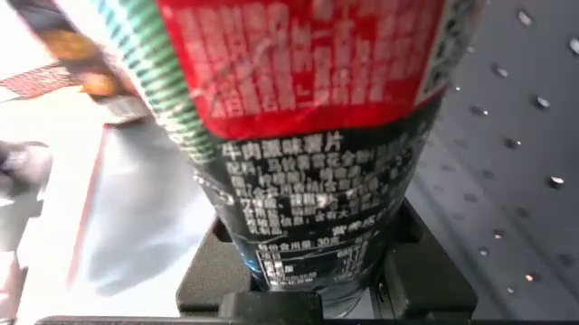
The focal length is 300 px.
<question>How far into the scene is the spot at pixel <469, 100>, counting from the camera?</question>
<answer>16.5 cm</answer>
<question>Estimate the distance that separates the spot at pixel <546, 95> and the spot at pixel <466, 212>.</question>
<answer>9.1 cm</answer>
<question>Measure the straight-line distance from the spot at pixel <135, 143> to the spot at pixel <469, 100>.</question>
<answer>27.6 cm</answer>
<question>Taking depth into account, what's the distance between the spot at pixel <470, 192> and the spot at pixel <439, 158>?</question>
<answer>3.3 cm</answer>
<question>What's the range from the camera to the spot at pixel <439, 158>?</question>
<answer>20.5 cm</answer>
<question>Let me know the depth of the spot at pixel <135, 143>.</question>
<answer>28.4 cm</answer>
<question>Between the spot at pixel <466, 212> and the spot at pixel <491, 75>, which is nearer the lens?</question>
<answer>the spot at pixel <491, 75></answer>
